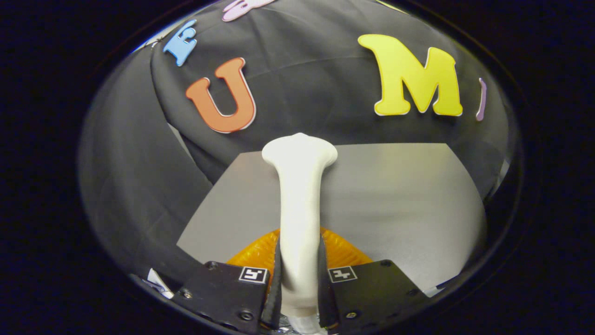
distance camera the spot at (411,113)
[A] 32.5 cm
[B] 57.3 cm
[A]
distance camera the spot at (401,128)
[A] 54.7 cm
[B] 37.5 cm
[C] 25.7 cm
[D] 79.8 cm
[B]
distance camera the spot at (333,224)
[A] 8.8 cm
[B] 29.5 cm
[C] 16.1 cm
[C]
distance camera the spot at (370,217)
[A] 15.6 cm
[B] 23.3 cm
[A]
